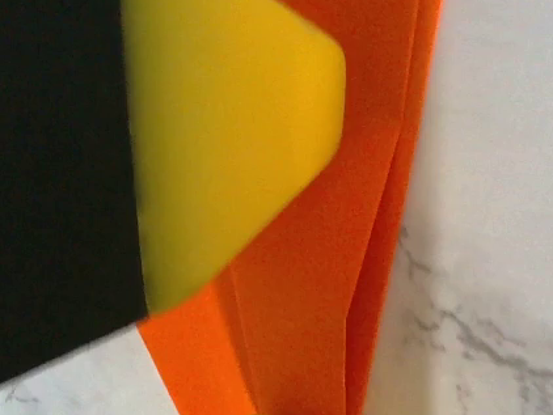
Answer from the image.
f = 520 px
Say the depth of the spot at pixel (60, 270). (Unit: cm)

I'd estimate 4 cm.

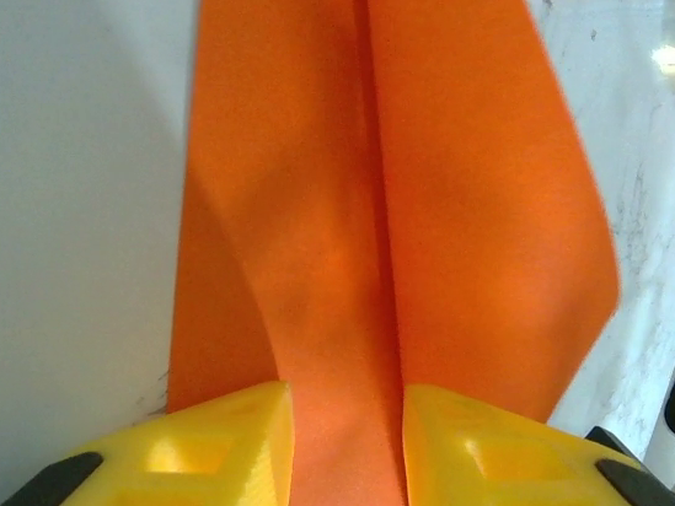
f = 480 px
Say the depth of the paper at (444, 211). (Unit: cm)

I'd estimate 10 cm.

